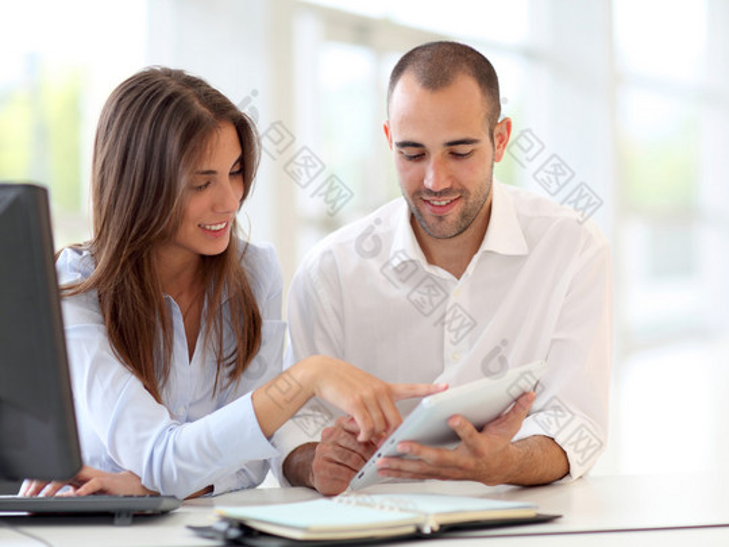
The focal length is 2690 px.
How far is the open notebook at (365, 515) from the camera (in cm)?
270.8
